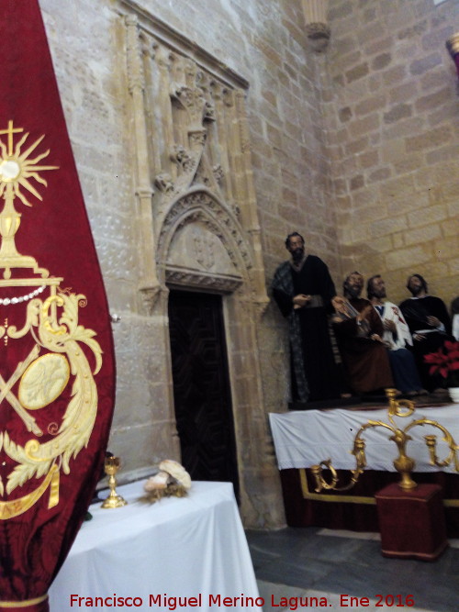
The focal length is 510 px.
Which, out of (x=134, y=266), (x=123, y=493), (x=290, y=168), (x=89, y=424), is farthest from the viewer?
(x=290, y=168)

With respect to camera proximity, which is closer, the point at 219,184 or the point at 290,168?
the point at 219,184

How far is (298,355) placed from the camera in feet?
16.1

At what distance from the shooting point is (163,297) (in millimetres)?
3826

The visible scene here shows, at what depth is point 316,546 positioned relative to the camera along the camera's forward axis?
12.7 feet

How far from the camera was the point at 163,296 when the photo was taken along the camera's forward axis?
382 cm

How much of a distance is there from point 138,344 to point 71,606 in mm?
2160

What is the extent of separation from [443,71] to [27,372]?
6.84 m

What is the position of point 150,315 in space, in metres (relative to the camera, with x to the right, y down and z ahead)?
(-0.58, 0.07, 3.73)

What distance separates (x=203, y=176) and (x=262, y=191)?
104cm

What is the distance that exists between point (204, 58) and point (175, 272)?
7.39ft

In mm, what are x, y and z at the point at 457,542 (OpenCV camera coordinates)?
(1610, 1671, 3604)

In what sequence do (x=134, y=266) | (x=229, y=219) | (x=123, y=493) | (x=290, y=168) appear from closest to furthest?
(x=123, y=493) → (x=134, y=266) → (x=229, y=219) → (x=290, y=168)

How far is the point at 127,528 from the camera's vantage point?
1851 millimetres

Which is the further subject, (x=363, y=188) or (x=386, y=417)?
(x=363, y=188)

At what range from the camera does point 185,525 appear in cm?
196

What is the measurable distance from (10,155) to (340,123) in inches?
259

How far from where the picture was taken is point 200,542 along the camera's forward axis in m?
1.99

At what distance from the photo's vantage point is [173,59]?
4.59 meters

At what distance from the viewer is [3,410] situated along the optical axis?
128 centimetres

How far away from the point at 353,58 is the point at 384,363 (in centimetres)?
469

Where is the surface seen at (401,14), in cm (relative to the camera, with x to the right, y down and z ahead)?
(231, -391, 684)

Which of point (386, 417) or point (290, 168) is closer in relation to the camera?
point (386, 417)
